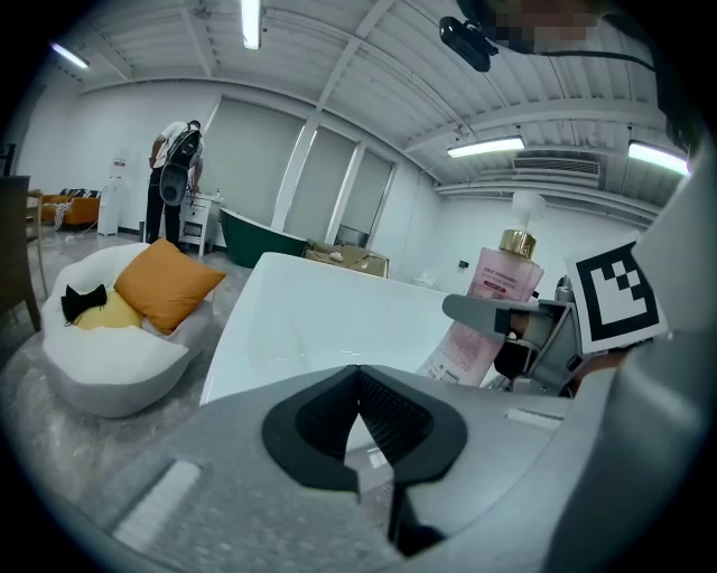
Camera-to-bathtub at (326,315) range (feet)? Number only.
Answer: 2.7
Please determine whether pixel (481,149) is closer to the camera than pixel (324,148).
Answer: Yes
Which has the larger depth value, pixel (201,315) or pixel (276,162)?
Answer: pixel (276,162)
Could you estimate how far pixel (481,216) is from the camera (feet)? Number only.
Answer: 9.7
